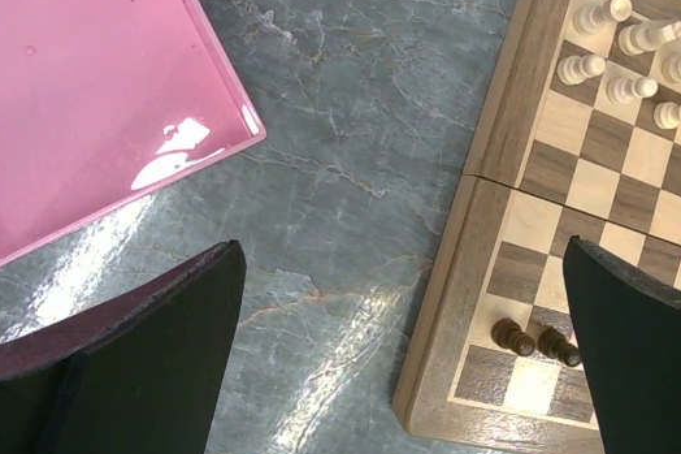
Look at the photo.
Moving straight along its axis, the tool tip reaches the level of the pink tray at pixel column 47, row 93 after 12 centimeters.
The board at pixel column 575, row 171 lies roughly 20 centimeters from the fingertips.
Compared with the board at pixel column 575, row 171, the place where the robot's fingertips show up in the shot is lower.
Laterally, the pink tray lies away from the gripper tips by 17 centimeters to the left.
